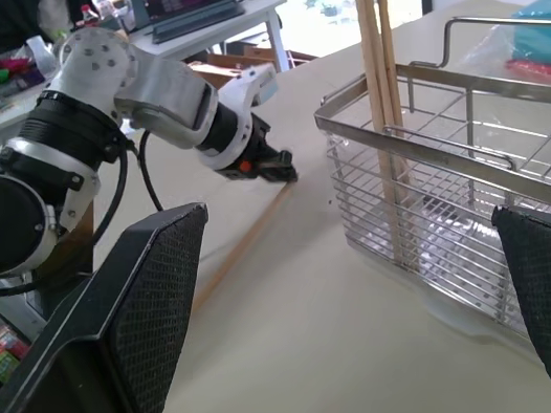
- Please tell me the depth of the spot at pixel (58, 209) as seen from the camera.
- 0.298 m.
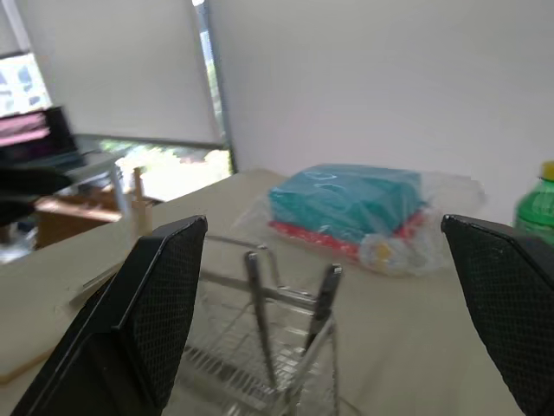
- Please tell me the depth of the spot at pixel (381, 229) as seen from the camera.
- 0.499 m.
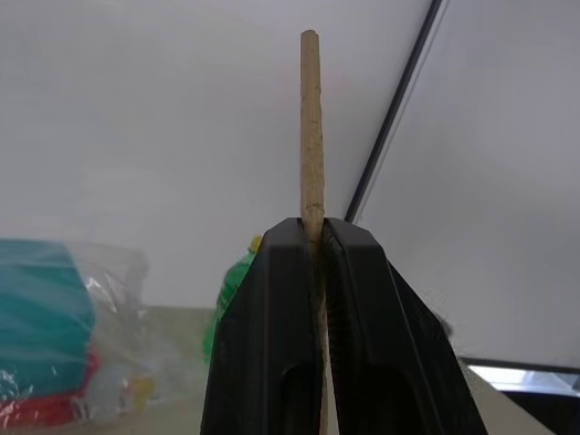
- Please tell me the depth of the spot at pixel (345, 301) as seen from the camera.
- 0.068 m.
